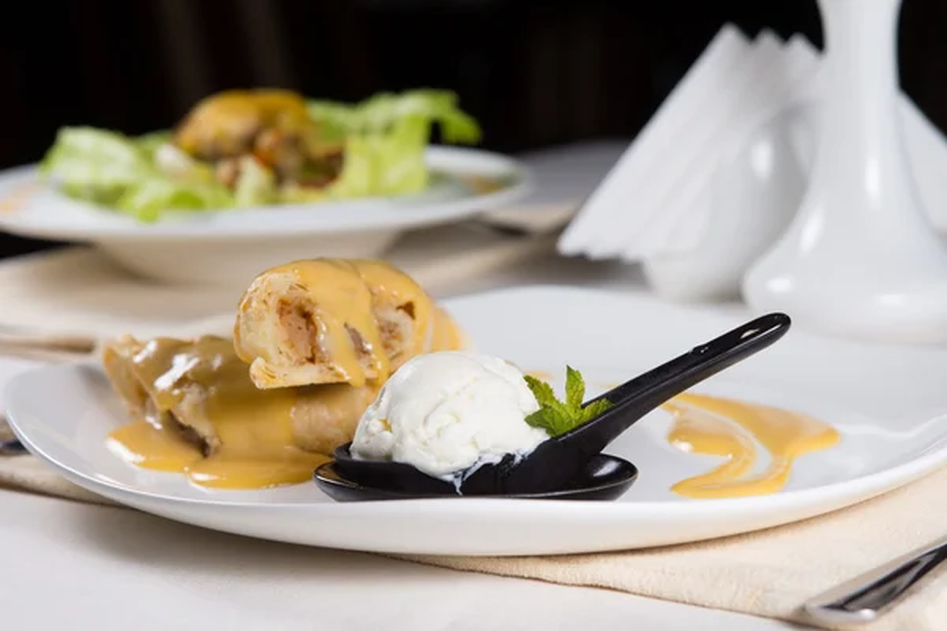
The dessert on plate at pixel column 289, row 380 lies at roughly 56.0 cm from the camera.
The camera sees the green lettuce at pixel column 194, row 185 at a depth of 95.0 cm.
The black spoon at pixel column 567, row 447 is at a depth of 51.6 cm.
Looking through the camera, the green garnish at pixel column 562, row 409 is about 52.6 cm away.
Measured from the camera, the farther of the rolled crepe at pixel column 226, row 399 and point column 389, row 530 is the rolled crepe at pixel column 226, row 399.
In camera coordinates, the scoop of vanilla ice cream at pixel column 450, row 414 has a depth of 52.1 cm.
